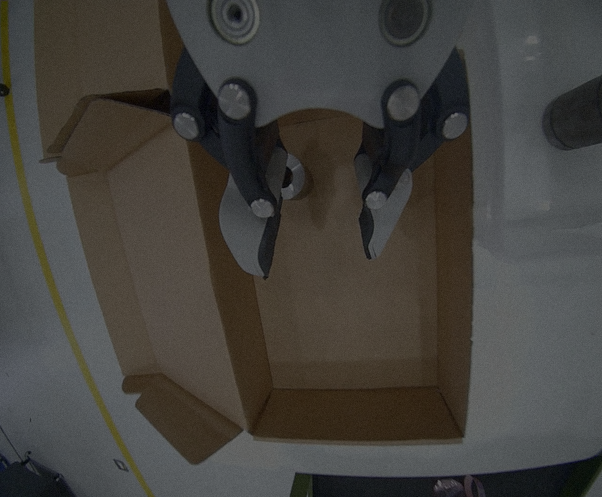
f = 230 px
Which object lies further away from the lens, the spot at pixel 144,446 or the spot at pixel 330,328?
The farther one is the spot at pixel 144,446.
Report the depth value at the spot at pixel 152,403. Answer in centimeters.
28.2 cm.
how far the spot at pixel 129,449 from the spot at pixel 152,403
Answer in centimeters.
I get 183.8 cm.
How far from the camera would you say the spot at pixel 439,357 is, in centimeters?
I'd estimate 24.4 cm.
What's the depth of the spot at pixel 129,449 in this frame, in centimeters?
Roughly 135.5 cm.
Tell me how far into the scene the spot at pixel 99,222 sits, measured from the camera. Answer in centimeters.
29.2 cm or so.
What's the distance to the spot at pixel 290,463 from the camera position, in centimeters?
The camera is 31.3 cm from the spot at pixel 290,463.
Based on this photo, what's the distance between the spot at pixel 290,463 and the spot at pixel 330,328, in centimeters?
I get 23.2 cm.
